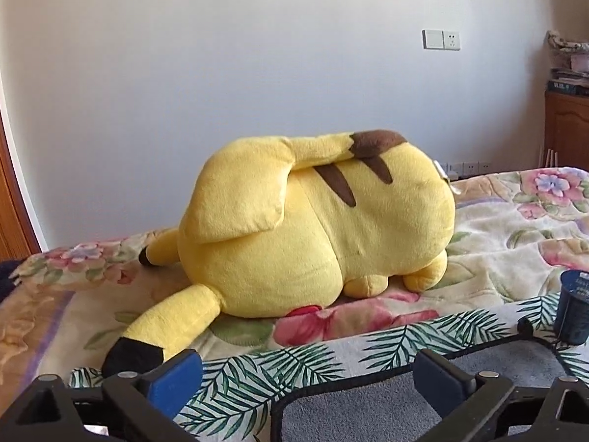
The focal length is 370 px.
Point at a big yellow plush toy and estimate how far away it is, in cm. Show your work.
Pixel: (286, 224)
Opposite edges: (236, 141), (286, 314)
Apparent span = sqrt((286 - 236)^2 + (314 - 141)^2) = 180 px
Actual span ≈ 22.4 cm
Distance from the camera = focal length * actual span / apparent span = 370 * 22.4 / 180 = 46.0 cm
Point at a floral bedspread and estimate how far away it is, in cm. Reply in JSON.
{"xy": [526, 227], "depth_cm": 61.4}
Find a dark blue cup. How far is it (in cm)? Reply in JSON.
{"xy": [586, 293], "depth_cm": 30.6}
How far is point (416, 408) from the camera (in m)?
0.290
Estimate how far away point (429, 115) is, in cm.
136.9
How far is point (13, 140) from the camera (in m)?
1.141
